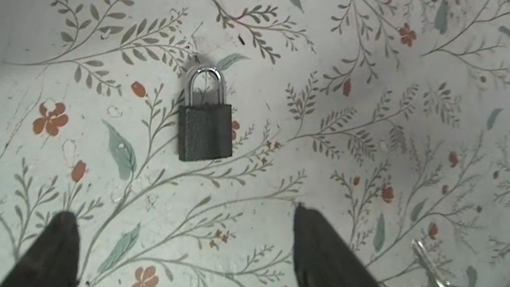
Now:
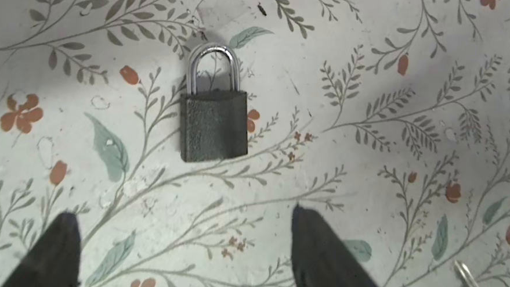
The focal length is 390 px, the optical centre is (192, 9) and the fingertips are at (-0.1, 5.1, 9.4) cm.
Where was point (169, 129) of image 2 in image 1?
[169, 136]
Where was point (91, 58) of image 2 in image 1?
[108, 74]
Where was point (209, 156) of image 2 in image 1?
[202, 157]
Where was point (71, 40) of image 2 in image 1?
[93, 58]
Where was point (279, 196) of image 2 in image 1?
[255, 194]
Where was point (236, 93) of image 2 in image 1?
[223, 106]
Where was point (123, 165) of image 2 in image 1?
[131, 165]
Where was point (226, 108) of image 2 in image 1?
[216, 118]
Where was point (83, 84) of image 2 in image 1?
[101, 95]
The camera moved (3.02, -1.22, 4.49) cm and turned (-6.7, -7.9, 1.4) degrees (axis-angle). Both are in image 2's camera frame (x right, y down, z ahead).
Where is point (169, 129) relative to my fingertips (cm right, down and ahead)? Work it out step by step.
Same point in image 1: (169, 136)
Lens distortion: small
With the camera's turn undone = (169, 136) rotated by (6.7, 7.9, -1.4) degrees = (225, 87)
Shift in x = 225 - 169 = 56 px
Pixels from centre = 225 - 192 = 33 px
Depth = (focal length * move right - pixels from centre * move ahead) / shift = (390 * 3.02 - 33 * 4.49) / 56 = (1177.8 - 148.17) / 56 = 1029.63 / 56 = 18.4 cm
Right of the camera ~ -1.1 cm
Down from the camera ~ 5.3 cm
From the fingertips = (right, down, depth) - fingertips = (-1.1, 5.3, 18.4) - (-0.1, 5.1, 9.4) = (-1.0, 0.2, 9.0) cm
Would the fingertips close on that exact spot? no
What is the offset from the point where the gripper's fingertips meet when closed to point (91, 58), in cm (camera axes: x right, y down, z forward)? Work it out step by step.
Same point in image 1: (108, 74)
Lens distortion: small
With the camera's turn undone = (108, 74) rotated by (6.7, 7.9, -1.4) degrees = (165, 28)
Shift in x = 165 - 91 = 74 px
Pixels from centre = 165 - 192 = -27 px
Depth = (focal length * move right - pixels from centre * move ahead) / shift = (390 * 3.02 - (-27) * 4.49) / 74 = (1177.8 - (-121.23)) / 74 = 1299.03 / 74 = 17.6 cm
Right of the camera = (x - centre x) * depth / focal length = (91 - 192) * 17.6 / 390 = -4.6 cm
Down from the camera = (y - centre y) * depth / focal length = (58 - 9) * 17.6 / 390 = 2.2 cm
From the fingertips = (right, down, depth) - fingertips = (-4.6, 2.2, 17.6) - (-0.1, 5.1, 9.4) = (-4.5, -2.9, 8.2) cm
Would the fingertips close on that exact spot? no
